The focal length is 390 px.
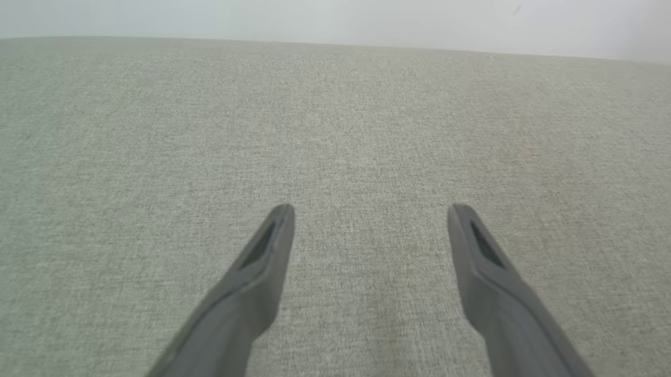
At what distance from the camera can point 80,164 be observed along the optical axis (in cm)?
20.1

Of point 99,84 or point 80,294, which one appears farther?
point 99,84

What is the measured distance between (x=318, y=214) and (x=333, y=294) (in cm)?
4.1

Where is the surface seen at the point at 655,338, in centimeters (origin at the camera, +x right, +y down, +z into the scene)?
(12.9, 6.1, 14.4)

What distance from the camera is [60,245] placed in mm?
167

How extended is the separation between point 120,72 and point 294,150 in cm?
15.3

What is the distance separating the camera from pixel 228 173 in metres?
0.198

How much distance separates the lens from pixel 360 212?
0.182 metres

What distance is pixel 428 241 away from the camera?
0.171m

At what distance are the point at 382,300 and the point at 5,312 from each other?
0.139 meters

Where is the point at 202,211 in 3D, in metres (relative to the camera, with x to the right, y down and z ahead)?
(-0.060, 0.010, 0.181)

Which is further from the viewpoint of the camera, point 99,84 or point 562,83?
point 562,83

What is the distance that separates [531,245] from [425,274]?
2.13 inches

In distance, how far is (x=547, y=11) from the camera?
1.603 ft

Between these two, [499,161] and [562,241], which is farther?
[499,161]

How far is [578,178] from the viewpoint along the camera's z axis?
20.6 centimetres

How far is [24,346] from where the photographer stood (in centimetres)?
13.9

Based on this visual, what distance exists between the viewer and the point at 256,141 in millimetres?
217

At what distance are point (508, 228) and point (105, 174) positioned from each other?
197 millimetres

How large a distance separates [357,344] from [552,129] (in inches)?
7.56

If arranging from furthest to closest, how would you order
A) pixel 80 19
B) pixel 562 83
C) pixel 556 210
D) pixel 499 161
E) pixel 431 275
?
pixel 80 19
pixel 562 83
pixel 499 161
pixel 556 210
pixel 431 275

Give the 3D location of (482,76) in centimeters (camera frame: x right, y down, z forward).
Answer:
(11.8, -9.0, 29.8)

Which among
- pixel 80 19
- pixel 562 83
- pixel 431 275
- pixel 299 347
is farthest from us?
pixel 80 19
